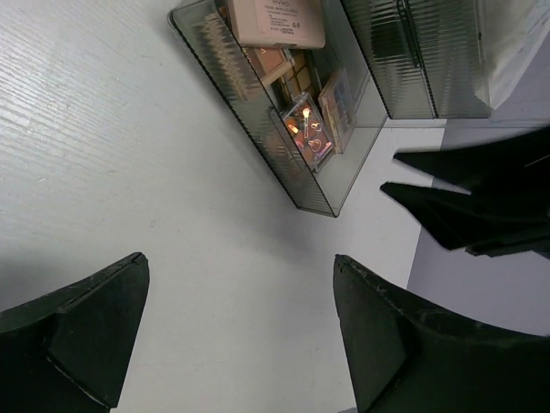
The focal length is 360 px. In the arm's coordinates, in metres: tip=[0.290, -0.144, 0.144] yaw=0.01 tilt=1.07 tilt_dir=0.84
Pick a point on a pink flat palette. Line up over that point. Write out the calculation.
Pink flat palette: pixel (277, 23)
Going straight down, the gripper lands at: (89, 224)
Error right in the image ~ 0.142 m
Error up in the image ~ 0.149 m
Image right, in the arm's axes = (cos(yaw), sin(yaw)) = (cos(0.01), sin(0.01)) = (1.000, 0.010)
Image up, in the arm's axes = (-sin(yaw), cos(yaw)) = (-0.010, 1.000)
Move = error right * image right + error up * image up = 0.142 * (1.000, 0.010) + 0.149 * (-0.010, 1.000) = (0.141, 0.150) m
Goal = tip + move = (0.290, -0.144) + (0.141, 0.150) = (0.431, 0.006) m
Distance to move = sqrt(0.141**2 + 0.150**2) = 0.206 m
Lined up before the move (within 0.02 m)? 0.206 >= 0.02, so no
